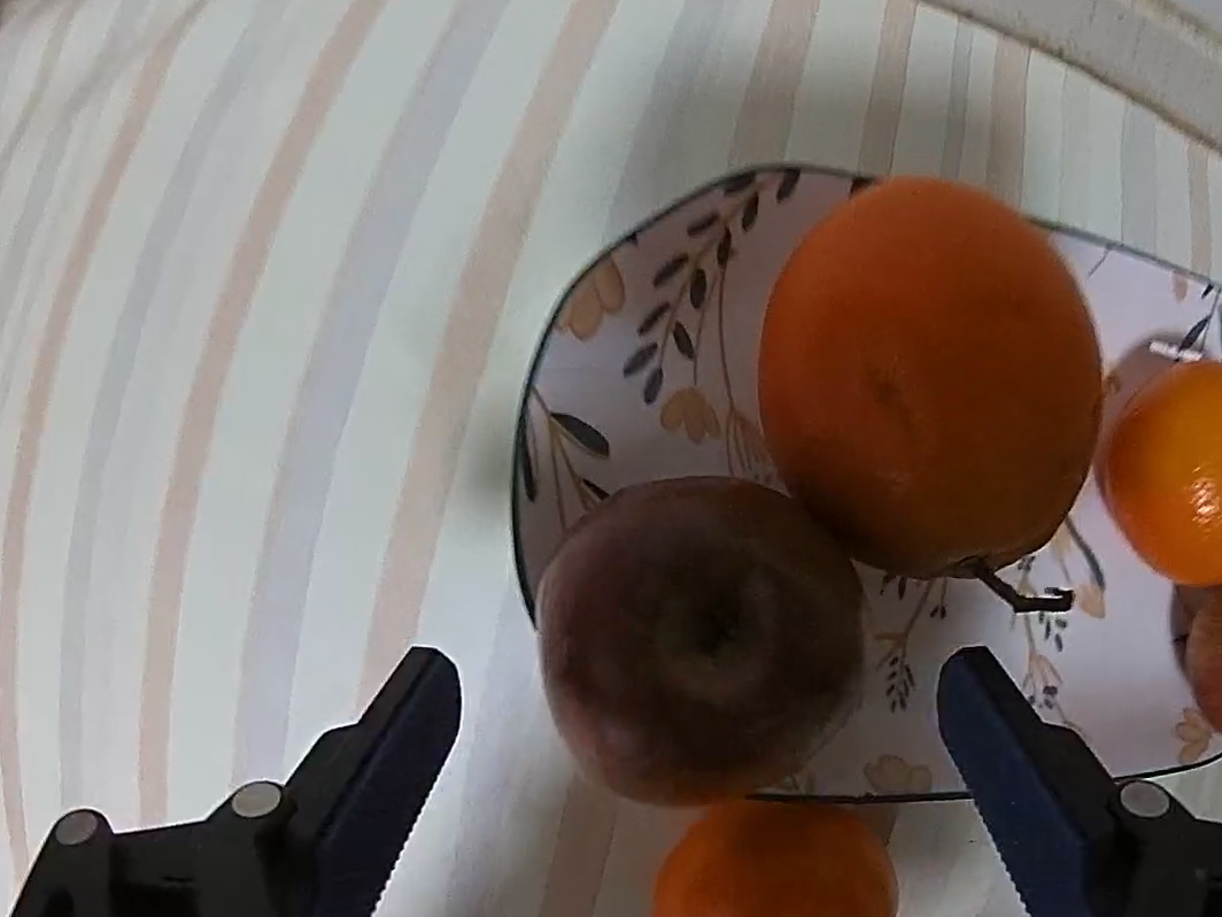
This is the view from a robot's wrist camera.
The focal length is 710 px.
**Question:** To grasp the dark apple, what opening width is needed? Reply in plain English.
**Answer:** The dark apple measures 58 mm across.

